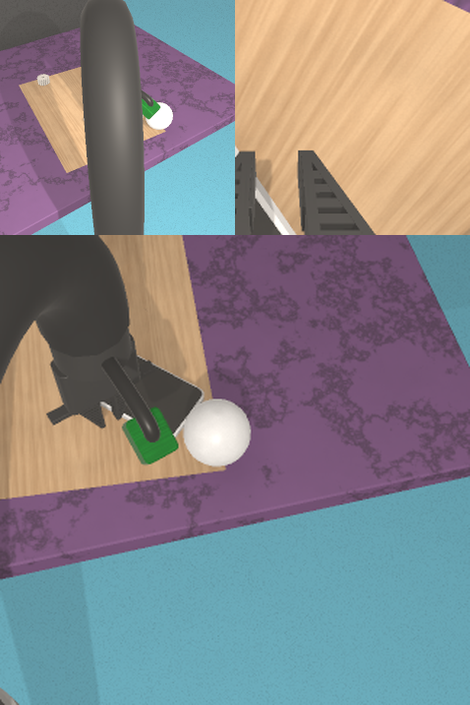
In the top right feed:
Operator: Distance, the surface at <447, 169> to the surface at <372, 188>?
a) 3.1 inches
b) 0.7 inches
c) 1.2 inches
d) 1.9 inches
Robot: c
Operator: If I'm looking through this camera, how far away is the surface at <447, 169>?
a) 6.4 inches
b) 9.0 inches
Robot: a
Operator: what's the gap in depth from the surface at <277, 90> to the surface at <369, 222>
a) 1.1 inches
b) 5.7 inches
c) 1.9 inches
d) 3.3 inches
Robot: c
Operator: Find the depth of the surface at <435, 142>.
a) 6.0 inches
b) 4.3 inches
Robot: a
Operator: Find out if the surface at <372, 188> is farther than 3 inches from the camera
a) Yes
b) No
Robot: a
Operator: How far does the camera sit from the surface at <372, 62>?
a) 1.4 inches
b) 2.7 inches
c) 5.0 inches
Robot: c
Operator: I'd like to know the distance between the surface at <435, 142> and the surface at <372, 62>.
a) 4.9 inches
b) 2.9 inches
c) 1.7 inches
Robot: c
